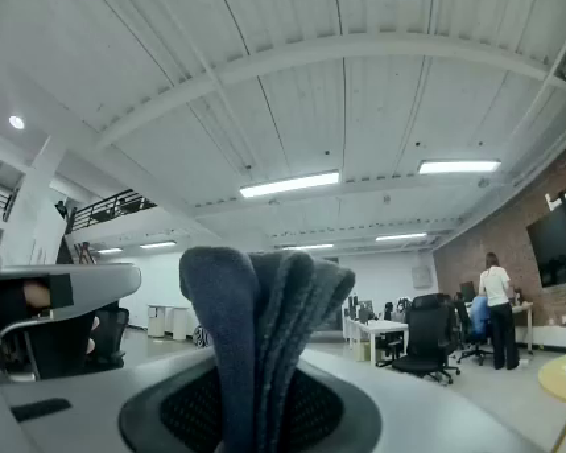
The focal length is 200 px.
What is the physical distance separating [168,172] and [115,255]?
4460 millimetres

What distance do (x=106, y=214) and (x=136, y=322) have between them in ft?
10.816

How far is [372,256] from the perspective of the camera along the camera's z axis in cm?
572.6

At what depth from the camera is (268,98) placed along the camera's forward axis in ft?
5.731

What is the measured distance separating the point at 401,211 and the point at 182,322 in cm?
523.9

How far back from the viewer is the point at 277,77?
1562 mm

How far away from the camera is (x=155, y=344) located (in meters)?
2.915

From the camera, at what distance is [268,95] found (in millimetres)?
1720

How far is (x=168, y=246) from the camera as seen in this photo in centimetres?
467.4

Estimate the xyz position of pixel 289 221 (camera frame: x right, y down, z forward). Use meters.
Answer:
(0.146, -0.116, 4.346)

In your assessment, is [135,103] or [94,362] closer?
[94,362]

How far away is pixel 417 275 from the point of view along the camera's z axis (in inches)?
209.53

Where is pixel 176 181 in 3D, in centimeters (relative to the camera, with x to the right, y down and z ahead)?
(-159.7, -71.8, 276.3)

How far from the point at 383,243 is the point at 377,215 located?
5.145 ft

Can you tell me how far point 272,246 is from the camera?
17.001 ft

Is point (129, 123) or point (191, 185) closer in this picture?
point (129, 123)

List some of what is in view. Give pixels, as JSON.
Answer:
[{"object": "cloth", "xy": [256, 353]}]

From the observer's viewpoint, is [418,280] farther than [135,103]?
Yes
